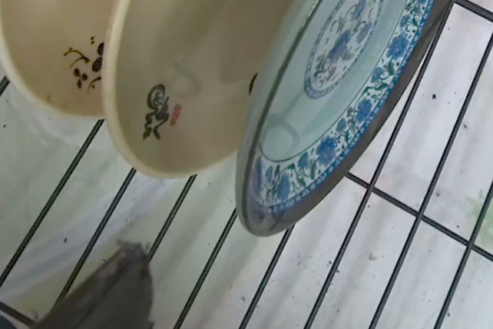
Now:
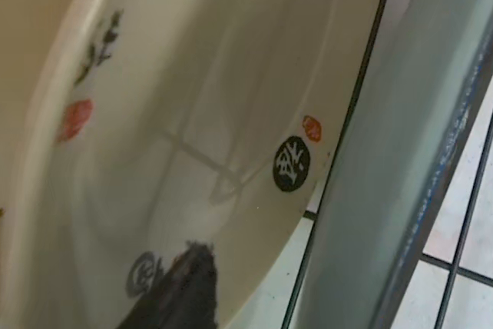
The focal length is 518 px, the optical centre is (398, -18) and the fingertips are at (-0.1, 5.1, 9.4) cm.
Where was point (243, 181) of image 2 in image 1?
[232, 83]
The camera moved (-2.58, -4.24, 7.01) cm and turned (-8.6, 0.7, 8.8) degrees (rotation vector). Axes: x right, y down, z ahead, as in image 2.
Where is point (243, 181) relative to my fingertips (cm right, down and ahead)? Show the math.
In image 1: (232, 83)
Lens distortion: small
Without the rotation = (232, 83) rotated by (8.6, -0.7, -8.8) degrees = (240, 29)
Disparity in y = 29 - 181 = -152 px
Pixels from centre = 29 - (-18) = 47 px
Depth = (focal length * move down - pixels from centre * move ahead) / disparity = (518 * (-4.24) - 47 * 7.01) / (-152) = (-2196.32 - 329.47) / (-152) = -2525.79 / (-152) = 16.6 cm
Right of the camera: about -5.0 cm
Down from the camera: about 6.0 cm
Offset = (right, down, depth) - fingertips = (-5.0, 6.0, 16.6) - (-0.1, 5.1, 9.4) = (-4.9, 0.9, 7.2) cm
Between the fingers? no
